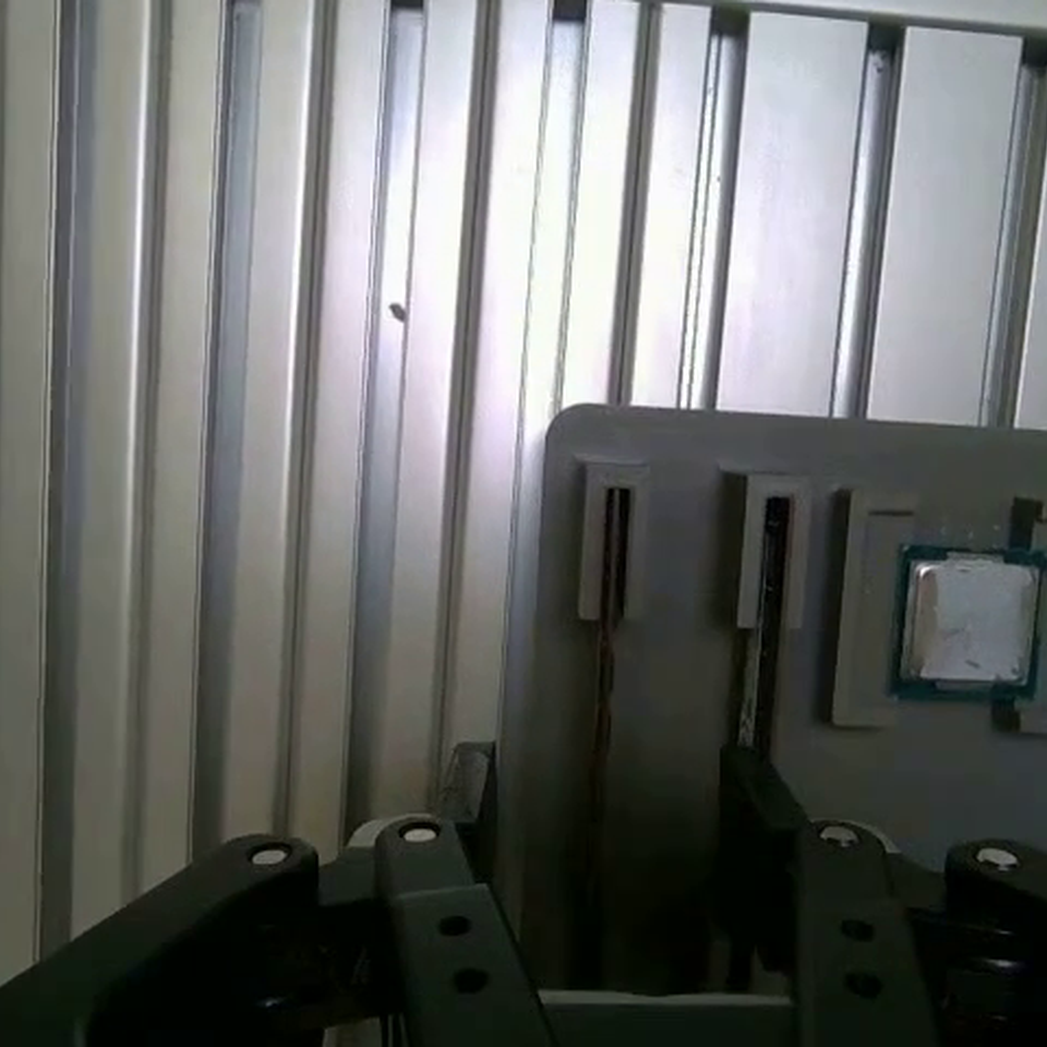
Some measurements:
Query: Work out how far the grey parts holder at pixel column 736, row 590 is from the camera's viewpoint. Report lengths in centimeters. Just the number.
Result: 21.3
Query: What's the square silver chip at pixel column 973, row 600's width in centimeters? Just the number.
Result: 3.2
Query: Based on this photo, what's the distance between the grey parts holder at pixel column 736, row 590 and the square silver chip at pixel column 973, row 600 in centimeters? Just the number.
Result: 5.6
